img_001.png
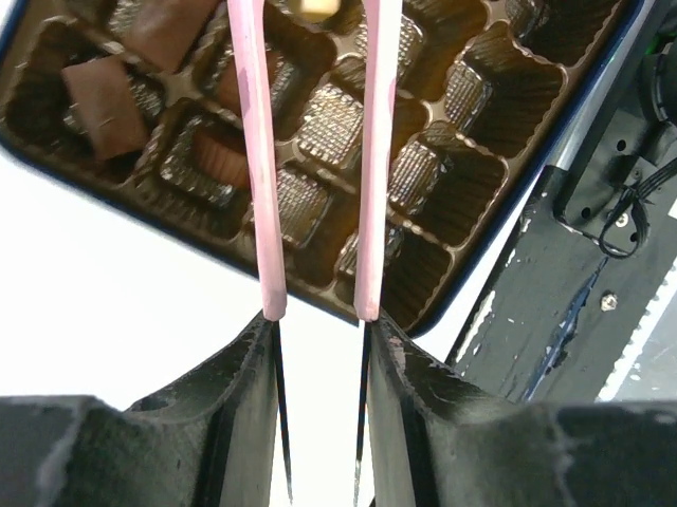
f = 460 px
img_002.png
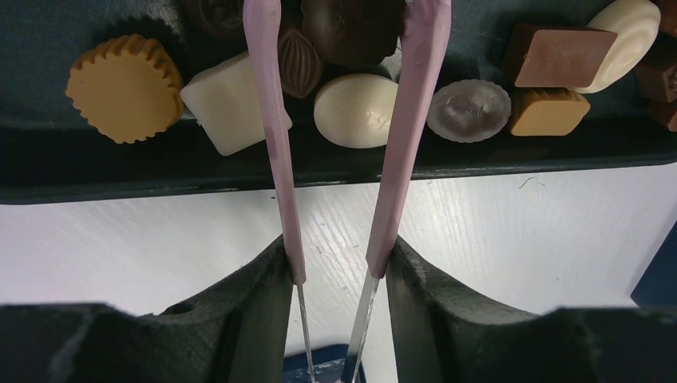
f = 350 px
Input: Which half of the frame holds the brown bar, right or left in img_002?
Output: right
